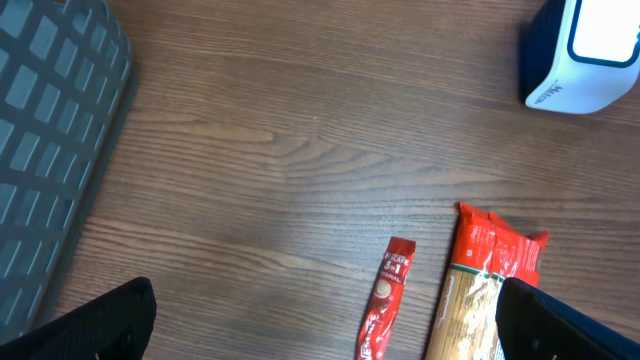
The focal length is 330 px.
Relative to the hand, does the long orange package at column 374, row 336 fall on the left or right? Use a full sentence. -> Compared with the jaws, the long orange package at column 374, row 336 is off to the right.
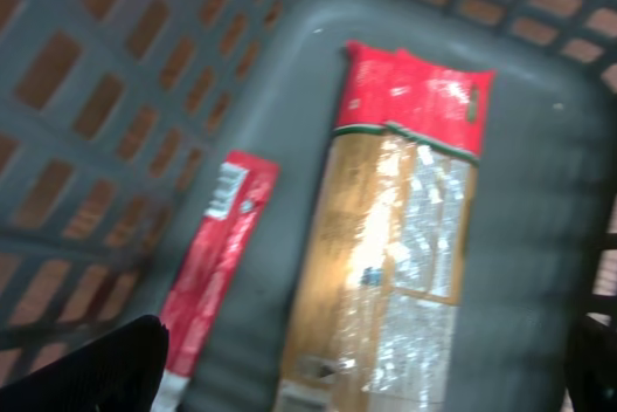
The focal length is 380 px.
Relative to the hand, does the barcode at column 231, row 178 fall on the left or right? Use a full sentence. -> Compared with the jaws, the barcode at column 231, row 178 is off to the left.
